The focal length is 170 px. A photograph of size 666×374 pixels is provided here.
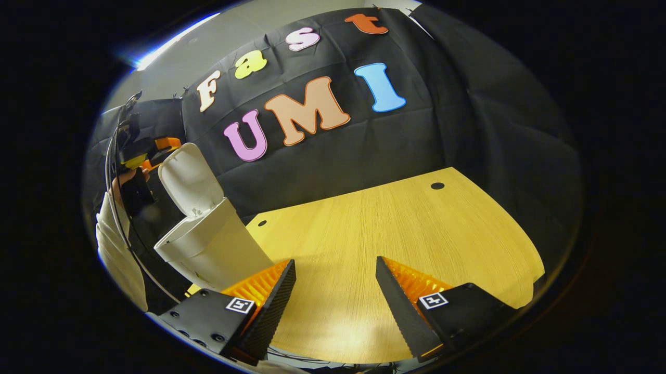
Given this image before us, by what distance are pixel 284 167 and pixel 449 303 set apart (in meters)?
0.886

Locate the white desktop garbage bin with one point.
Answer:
(208, 244)

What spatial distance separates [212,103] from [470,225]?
4.812 feet

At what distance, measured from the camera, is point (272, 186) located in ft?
3.036

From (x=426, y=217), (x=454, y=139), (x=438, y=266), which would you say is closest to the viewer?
(x=438, y=266)

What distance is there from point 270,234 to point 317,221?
0.214m

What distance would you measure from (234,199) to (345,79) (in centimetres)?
104.9

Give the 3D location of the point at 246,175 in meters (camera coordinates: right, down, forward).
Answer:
(-0.487, -0.191, 0.933)

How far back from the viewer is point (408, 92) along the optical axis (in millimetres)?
535

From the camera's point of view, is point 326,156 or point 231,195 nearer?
point 326,156

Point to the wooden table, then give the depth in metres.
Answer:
[395,228], 0.451 metres

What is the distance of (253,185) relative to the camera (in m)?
0.953

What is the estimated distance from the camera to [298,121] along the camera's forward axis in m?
0.721

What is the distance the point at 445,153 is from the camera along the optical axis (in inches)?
24.26

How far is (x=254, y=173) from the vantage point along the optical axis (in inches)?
36.01

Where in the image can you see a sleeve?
[117,249]

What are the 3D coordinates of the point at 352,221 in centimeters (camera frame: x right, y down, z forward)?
(8.3, 6.9, 56.6)

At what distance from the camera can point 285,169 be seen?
33.70 inches

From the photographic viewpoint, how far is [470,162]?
58.8 cm

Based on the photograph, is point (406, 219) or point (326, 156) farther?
point (326, 156)
